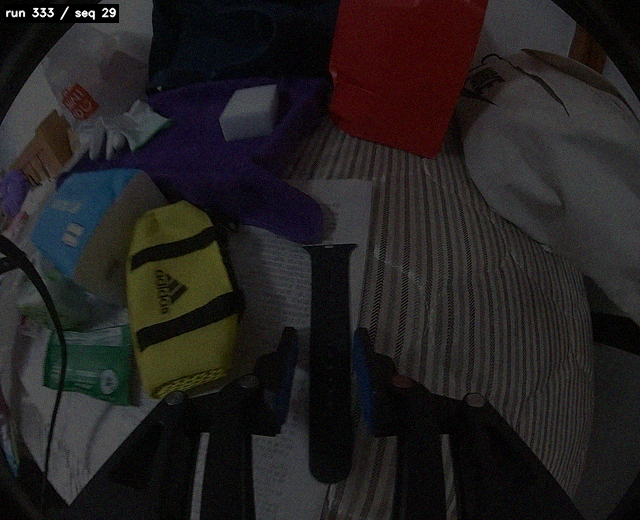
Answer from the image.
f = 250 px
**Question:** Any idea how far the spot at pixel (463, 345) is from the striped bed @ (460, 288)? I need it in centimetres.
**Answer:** It comes to 3.8 centimetres.

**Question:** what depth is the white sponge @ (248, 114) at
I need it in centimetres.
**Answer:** It's about 18.6 centimetres away.

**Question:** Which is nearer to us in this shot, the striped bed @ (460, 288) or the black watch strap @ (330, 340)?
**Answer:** The black watch strap is nearer.

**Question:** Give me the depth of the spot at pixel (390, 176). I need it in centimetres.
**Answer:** The spot at pixel (390, 176) sits about 19.0 centimetres away.

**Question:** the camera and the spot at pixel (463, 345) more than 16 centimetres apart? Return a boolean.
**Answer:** false

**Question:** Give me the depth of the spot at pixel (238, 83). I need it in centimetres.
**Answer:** I'd say 23.6 centimetres.

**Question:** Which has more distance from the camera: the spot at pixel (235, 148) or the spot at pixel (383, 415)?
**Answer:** It's the spot at pixel (235, 148).

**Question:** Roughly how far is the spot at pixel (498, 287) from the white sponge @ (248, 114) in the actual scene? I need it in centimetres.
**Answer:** The distance is about 25.1 centimetres.

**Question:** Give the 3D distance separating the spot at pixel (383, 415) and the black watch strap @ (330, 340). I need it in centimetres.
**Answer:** I get 6.1 centimetres.

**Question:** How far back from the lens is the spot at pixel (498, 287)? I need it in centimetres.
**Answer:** 14.3 centimetres from the camera.

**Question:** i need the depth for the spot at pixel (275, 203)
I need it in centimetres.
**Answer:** Estimated at 14.2 centimetres.

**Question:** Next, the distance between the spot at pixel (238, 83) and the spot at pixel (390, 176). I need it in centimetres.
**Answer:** roughly 24.1 centimetres

